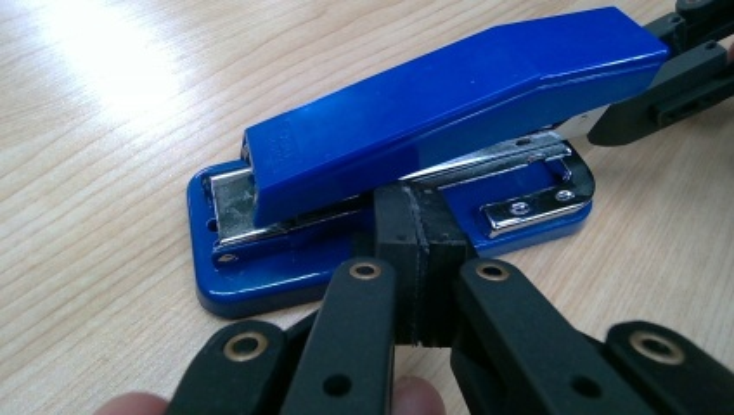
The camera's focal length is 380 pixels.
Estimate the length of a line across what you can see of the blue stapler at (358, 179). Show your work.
True size ~ 13.4 cm
Edges: (191, 227), (602, 110)
Size in pixels = sqrt((602 - 191)**2 + (227 - 110)**2) = 427 px
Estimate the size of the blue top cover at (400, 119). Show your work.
True size ~ 10.6 cm
Edges: (255, 171), (646, 32)
Size in pixels = sqrt((646 - 255)**2 + (171 - 32)**2) = 415 px
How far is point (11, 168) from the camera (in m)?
0.13
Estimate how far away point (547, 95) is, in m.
0.09
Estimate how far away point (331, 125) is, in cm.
9.3
